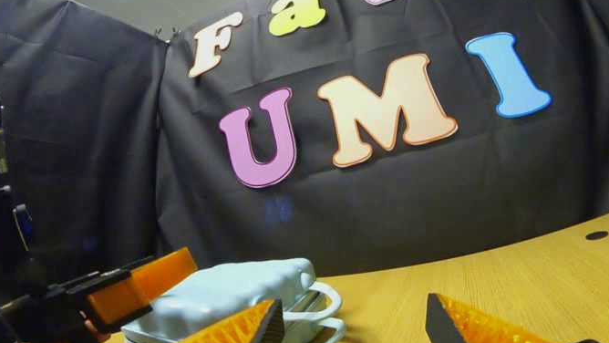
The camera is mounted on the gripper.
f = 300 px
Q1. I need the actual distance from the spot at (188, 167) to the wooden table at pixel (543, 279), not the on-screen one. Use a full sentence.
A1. The distance from the spot at (188, 167) to the wooden table at pixel (543, 279) is 1231mm.

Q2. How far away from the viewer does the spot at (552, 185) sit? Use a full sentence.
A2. The distance from the camera to the spot at (552, 185) is 553mm.

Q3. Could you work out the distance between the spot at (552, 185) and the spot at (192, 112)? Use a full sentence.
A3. The real-world distance between the spot at (552, 185) and the spot at (192, 112) is approximately 1349mm.

